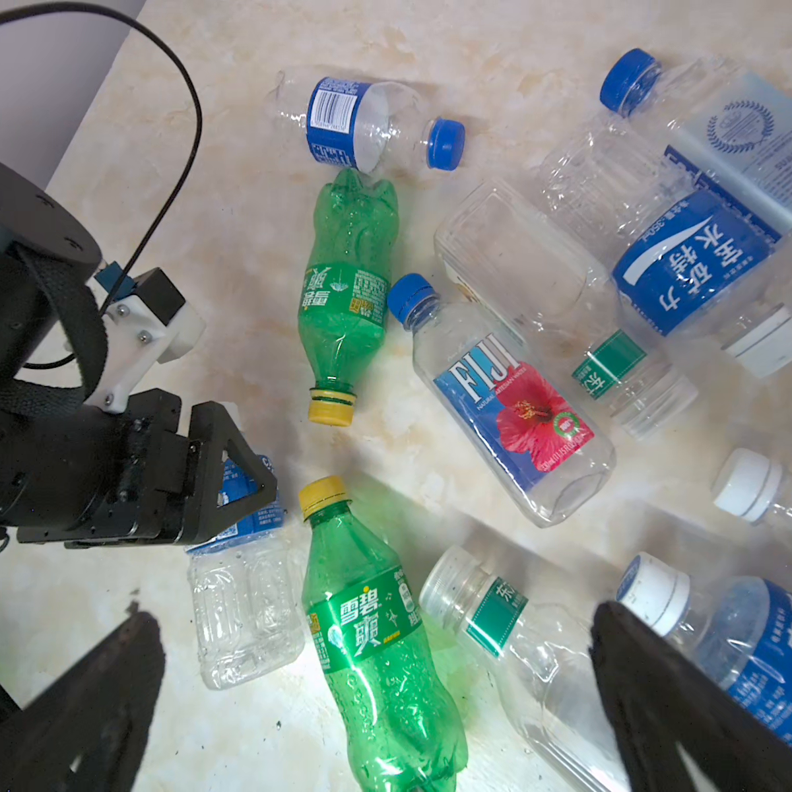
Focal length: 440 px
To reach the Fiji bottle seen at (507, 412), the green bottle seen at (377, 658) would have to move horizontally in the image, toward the right.
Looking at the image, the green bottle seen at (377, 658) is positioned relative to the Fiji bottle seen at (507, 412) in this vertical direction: down.
